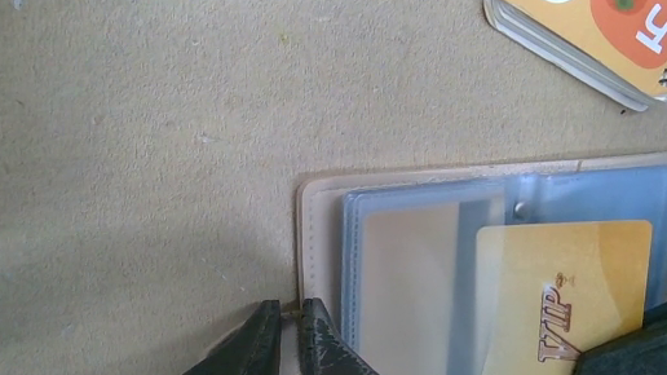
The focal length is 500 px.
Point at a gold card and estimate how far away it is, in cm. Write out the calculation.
Pixel: (561, 286)
Endpoints: (477, 317), (641, 320)
Size in pixels = √((641 − 477)² + (320 − 317)²) = 164 px
Physical size ≈ 5.5 cm
Distance = focal length × physical size / size in pixels = 500 × 5.5 / 164 = 16.8 cm
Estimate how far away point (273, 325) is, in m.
0.120
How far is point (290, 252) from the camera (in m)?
0.150
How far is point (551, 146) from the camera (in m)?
0.174
